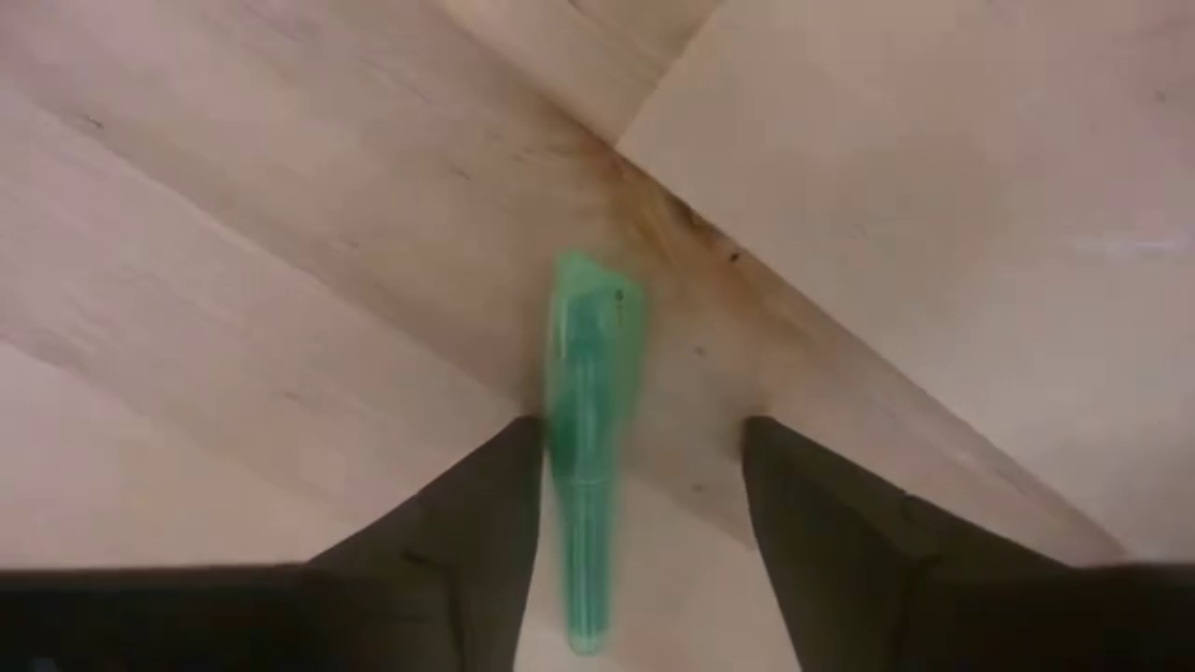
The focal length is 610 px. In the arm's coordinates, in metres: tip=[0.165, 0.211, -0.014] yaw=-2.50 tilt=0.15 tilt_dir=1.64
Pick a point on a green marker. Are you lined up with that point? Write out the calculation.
Green marker: at (589, 448)
Where the gripper would land: (649, 441)
Gap right in the image ~ -0.011 m
Gap up in the image ~ 0.001 m
Image right, in the arm's axes = (cos(yaw), sin(yaw)) = (cos(-2.50), sin(-2.50)) = (-0.801, -0.598)
Image up, in the arm's axes = (-sin(yaw), cos(yaw)) = (0.598, -0.801)
Move = gap right * image right + gap up * image up = -0.011 * (-0.801, -0.598) + 0.001 * (0.598, -0.801) = (0.009, 0.006) m
Target = tip + move = (0.165, 0.211) + (0.009, 0.006) = (0.174, 0.217) m
Distance to move = sqrt(0.009**2 + 0.006**2) = 0.011 m
Lined up (within 0.02 m)? 0.011 < 0.02, so yes
